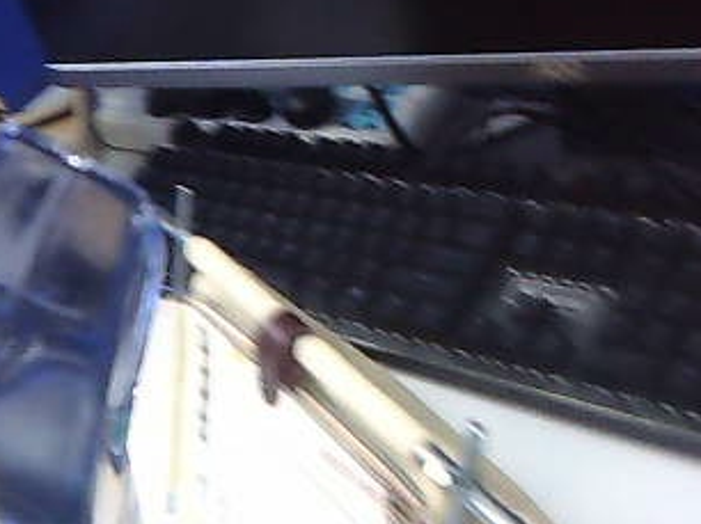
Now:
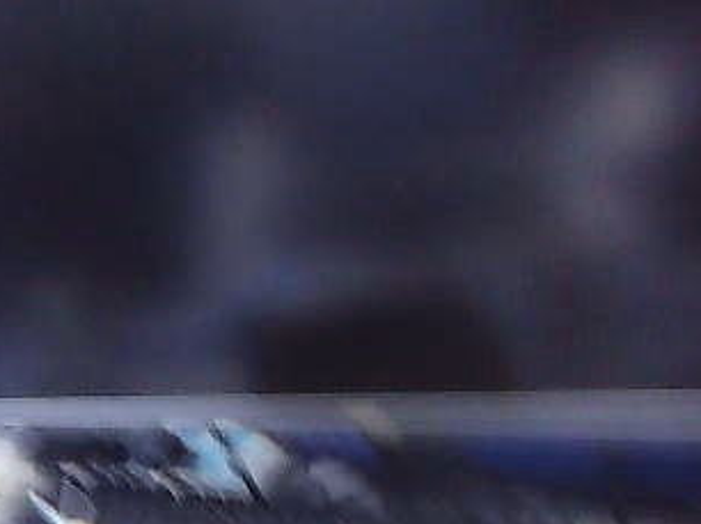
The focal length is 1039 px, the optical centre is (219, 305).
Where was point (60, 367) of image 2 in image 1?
[170, 22]
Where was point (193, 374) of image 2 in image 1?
[335, 26]
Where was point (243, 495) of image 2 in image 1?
[403, 163]
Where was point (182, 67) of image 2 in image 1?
out of view
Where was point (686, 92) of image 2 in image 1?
out of view
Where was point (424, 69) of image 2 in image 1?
out of view
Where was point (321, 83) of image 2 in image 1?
out of view
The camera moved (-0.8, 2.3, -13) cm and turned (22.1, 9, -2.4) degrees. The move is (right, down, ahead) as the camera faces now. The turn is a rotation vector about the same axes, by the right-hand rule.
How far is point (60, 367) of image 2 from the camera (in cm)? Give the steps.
Same point in image 1: (170, 22)
Lens distortion: small
Without the rotation = (170, 22) rotated by (-22.1, -9, 2.4) degrees = (9, 424)
Disparity in y = 424 - 367 = 57 px
Pixels from centre = 424 - 305 = 119 px
Depth = (focal length · move down - pixels from centre · move ahead) / disparity = (1039 · 2.3 - 119 · (-13)) / 57 = (2389.7 - (-1547)) / 57 = 3936.7 / 57 = 69.1 cm
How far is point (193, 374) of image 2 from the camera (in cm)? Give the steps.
Same point in image 1: (335, 26)
Lens distortion: small
Without the rotation = (335, 26) rotated by (-22.1, -9, 2.4) degrees = (171, 436)
Disparity in y = 436 - 374 = 62 px
Pixels from centre = 436 - 305 = 131 px
Depth = (focal length · move down - pixels from centre · move ahead) / disparity = (1039 · 2.3 - 131 · (-13)) / 62 = (2389.7 - (-1703)) / 62 = 4092.7 / 62 = 66.0 cm
